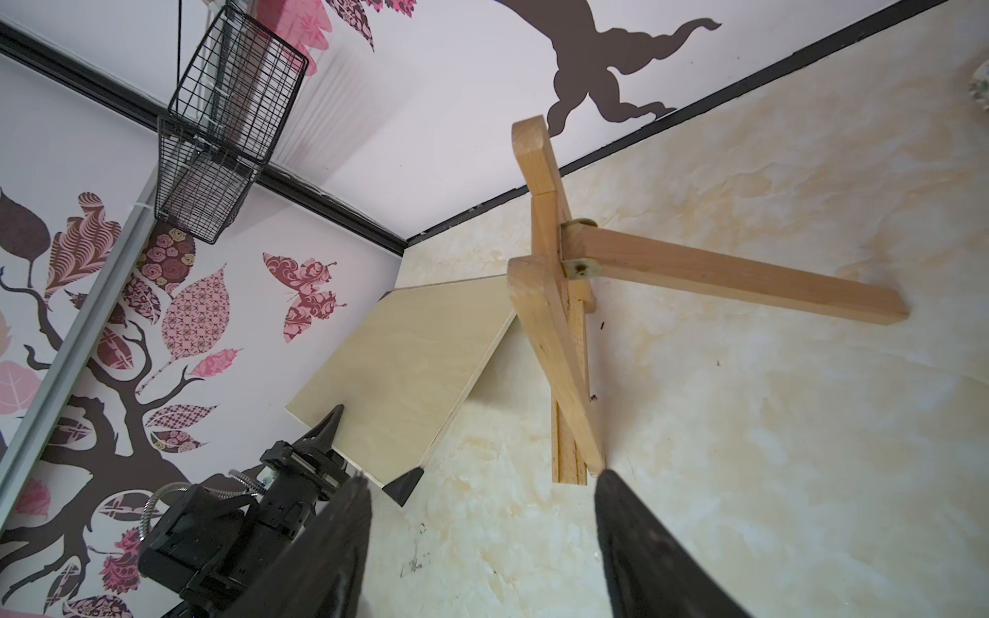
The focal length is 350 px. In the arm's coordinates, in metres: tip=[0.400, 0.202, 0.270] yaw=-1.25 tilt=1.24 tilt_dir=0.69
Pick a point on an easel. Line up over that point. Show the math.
Easel: at (578, 252)
Spot straight below the gripper: (754, 536)
Error right in the picture: about 0.019 m (measured parallel to the ground, though from here the point appears left of the landing spot)
Error up in the picture: about 0.097 m
Picture right, in the arm's axes = (cos(yaw), sin(yaw)) = (cos(-1.25), sin(-1.25)) = (0.315, -0.949)
Picture up, in the arm's axes = (-sin(yaw), cos(yaw)) = (0.949, 0.315)
Move = error right * picture right + error up * picture up = 0.019 * (0.315, -0.949) + 0.097 * (0.949, 0.315) = (0.098, 0.013) m
Goal = tip + move = (0.400, 0.202) + (0.098, 0.013) = (0.498, 0.215) m
Distance to move = sqrt(0.098^2 + 0.013^2) = 0.099 m
Lined up before the move (within 0.02 m)? 0.099 >= 0.02, so no
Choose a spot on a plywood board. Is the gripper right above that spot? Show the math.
Plywood board: at (403, 372)
Spot straight below the gripper: (754, 536)
Error right in the picture: about -0.322 m
Error up in the picture: about 0.182 m
Picture right, in the arm's axes = (cos(yaw), sin(yaw)) = (cos(-1.25), sin(-1.25)) = (0.315, -0.949)
Picture up, in the arm's axes = (-sin(yaw), cos(yaw)) = (0.949, 0.315)
Move = error right * picture right + error up * picture up = -0.322 * (0.315, -0.949) + 0.182 * (0.949, 0.315) = (0.071, 0.363) m
Goal = tip + move = (0.400, 0.202) + (0.071, 0.363) = (0.471, 0.565) m
Distance to move = sqrt(0.071^2 + 0.363^2) = 0.370 m
Lined up (within 0.02 m)? 0.370 >= 0.02, so no
